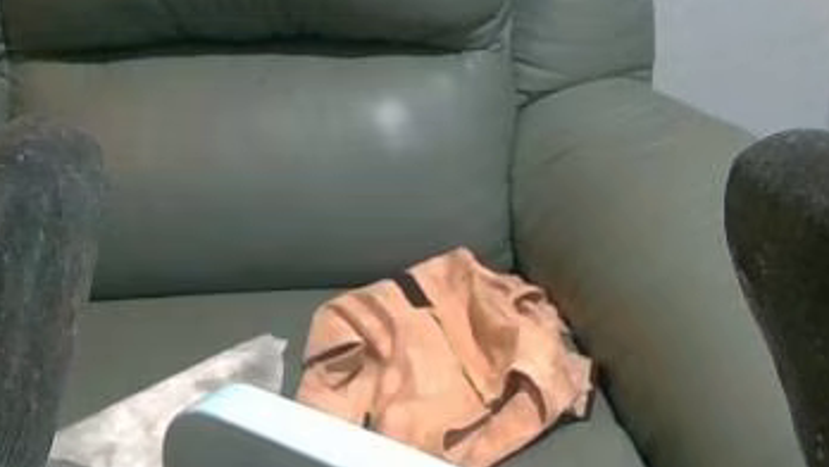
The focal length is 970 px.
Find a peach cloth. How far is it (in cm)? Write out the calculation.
Location: (437, 358)
Opposite edges: (325, 303), (588, 409)
Span in pixels = √((588 − 325)² + (409 − 303)²) = 284 px
Physical span ≈ 24.2 cm
Depth = focal length × physical span ÷ span in pixels = 970 × 24.2 ÷ 284 = 82.7 cm
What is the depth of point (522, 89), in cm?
103.6
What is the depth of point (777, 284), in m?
0.090
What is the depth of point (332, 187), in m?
0.964
